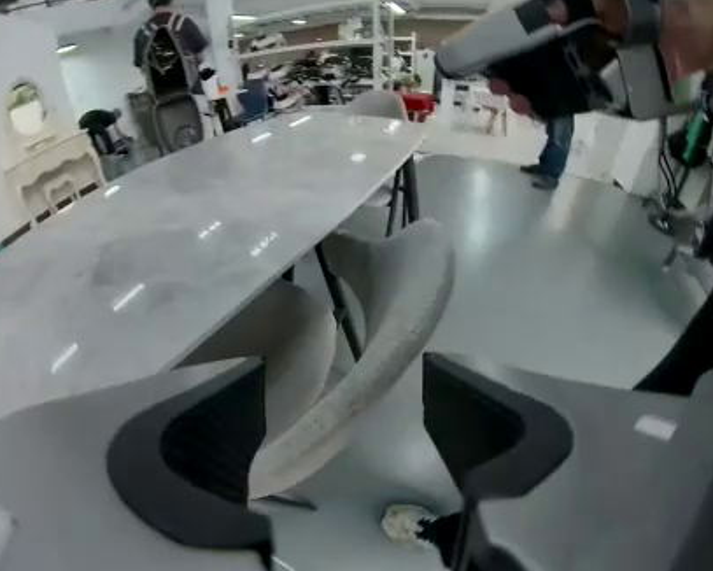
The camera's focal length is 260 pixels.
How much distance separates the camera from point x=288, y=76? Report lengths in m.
2.41m

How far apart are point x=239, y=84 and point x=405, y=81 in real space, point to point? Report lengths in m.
2.28m

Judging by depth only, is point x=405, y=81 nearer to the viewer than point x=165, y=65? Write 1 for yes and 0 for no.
0

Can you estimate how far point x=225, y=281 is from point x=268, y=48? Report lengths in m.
3.67m

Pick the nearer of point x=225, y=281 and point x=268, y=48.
point x=225, y=281

